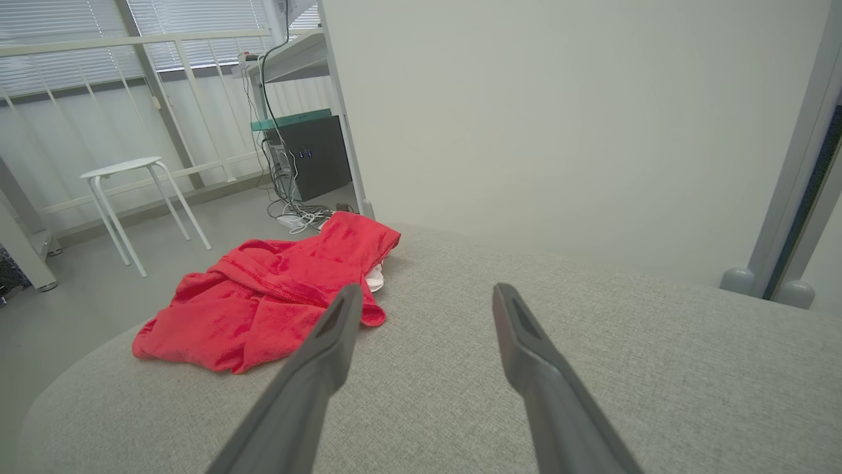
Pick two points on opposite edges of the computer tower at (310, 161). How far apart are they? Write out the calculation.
Actual size ≈ 41.0 cm
Edges: (301, 121), (318, 195)
Apparent size = sqrt((318 - 301)^2 + (195 - 121)^2) = 76 px
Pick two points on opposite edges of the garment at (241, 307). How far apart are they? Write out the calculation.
Actual size ≈ 24.9 cm
Edges: (132, 346), (383, 258)
Apparent size = sqrt((383 - 132)^2 + (346 - 258)^2) = 266 px
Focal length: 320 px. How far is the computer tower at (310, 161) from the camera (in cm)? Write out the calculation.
Depth = focal length * actual size / apparent size = 320 * 41.0 / 76 = 172.6 cm
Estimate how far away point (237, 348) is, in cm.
25.1
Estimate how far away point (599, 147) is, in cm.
55.5
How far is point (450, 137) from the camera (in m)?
0.756
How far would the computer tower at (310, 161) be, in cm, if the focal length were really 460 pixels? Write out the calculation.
Depth = focal length * actual size / apparent size = 460 * 41.0 / 76 = 248.2 cm
